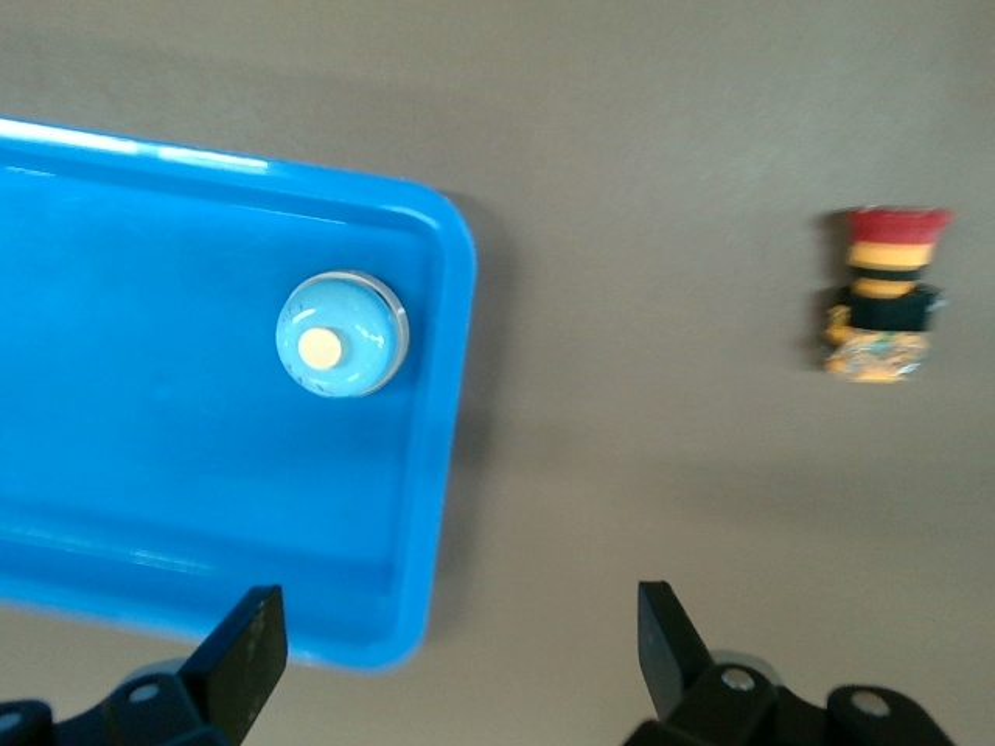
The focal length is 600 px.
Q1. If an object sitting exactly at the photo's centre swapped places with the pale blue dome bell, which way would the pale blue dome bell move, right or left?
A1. right

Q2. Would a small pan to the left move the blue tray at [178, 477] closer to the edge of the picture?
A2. no

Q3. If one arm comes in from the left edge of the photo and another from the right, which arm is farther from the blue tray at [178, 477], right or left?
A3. right

